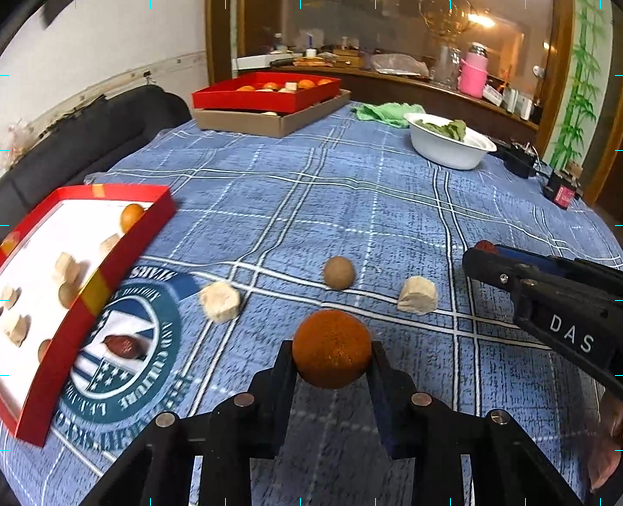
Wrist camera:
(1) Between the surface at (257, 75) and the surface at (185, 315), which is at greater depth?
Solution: The surface at (257, 75)
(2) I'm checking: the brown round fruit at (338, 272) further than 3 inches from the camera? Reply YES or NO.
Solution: YES
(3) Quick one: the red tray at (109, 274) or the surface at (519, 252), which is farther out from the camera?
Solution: The red tray at (109, 274)
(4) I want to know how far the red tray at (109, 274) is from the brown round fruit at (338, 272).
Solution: Around 7.0 inches
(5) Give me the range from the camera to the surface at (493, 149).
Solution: Around 11.8 inches
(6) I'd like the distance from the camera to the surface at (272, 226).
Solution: Around 8.9 inches
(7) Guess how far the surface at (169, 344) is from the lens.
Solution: Around 5.6 inches
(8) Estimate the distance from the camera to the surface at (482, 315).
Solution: Around 6.2 inches
